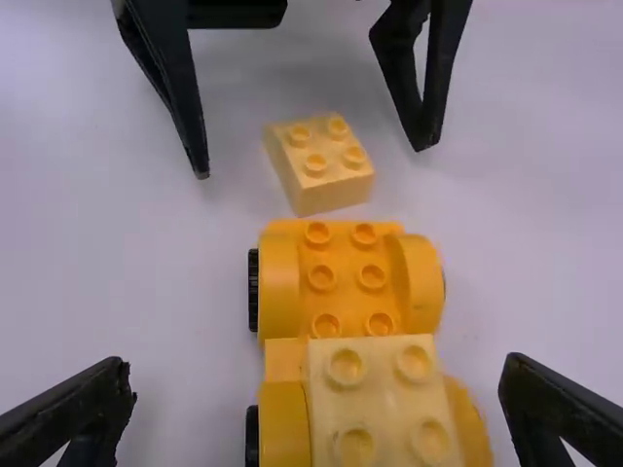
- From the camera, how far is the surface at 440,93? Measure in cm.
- It's roughly 15.9 cm from the lens.
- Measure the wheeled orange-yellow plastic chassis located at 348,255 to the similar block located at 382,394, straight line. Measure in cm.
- Close to 5.1 cm.
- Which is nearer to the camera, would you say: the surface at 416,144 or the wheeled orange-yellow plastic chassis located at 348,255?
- The wheeled orange-yellow plastic chassis located at 348,255 is closer.
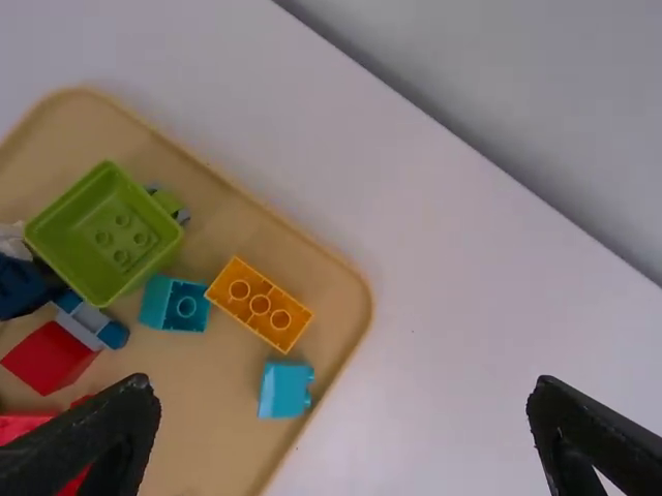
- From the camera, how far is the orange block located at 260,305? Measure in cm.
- It's roughly 26.2 cm from the lens.
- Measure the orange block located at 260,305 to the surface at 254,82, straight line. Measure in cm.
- Close to 16.4 cm.
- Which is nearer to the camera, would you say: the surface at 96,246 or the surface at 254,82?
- The surface at 96,246 is closer.
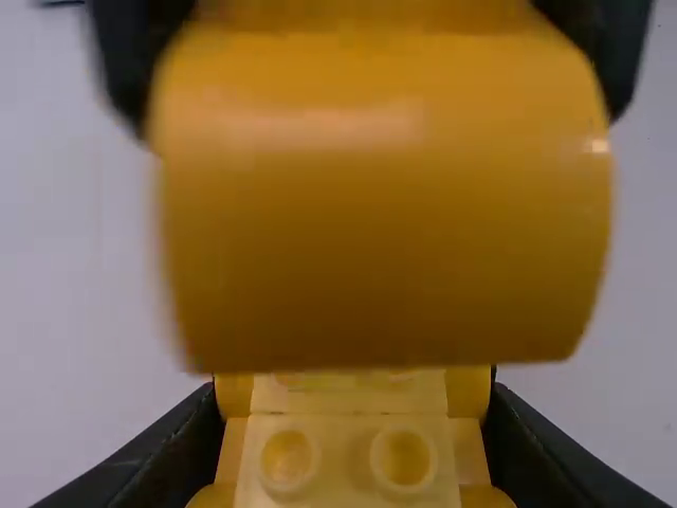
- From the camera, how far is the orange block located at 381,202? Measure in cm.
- It's roughly 2.9 cm from the lens.
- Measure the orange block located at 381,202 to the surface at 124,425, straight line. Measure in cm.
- Close to 11.2 cm.
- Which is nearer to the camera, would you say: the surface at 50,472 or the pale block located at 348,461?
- The pale block located at 348,461 is closer.
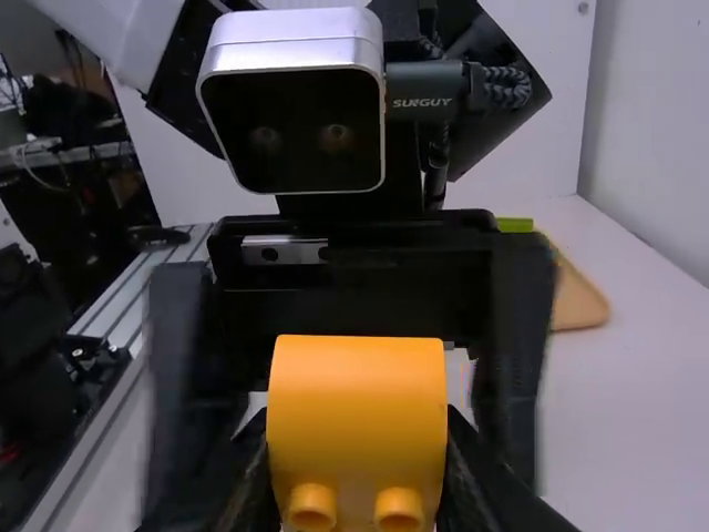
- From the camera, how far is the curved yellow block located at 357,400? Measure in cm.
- It's roughly 7.5 cm from the lens.
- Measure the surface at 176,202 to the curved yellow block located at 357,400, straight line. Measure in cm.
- Close to 80.9 cm.
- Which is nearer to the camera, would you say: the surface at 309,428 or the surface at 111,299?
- The surface at 309,428 is closer.
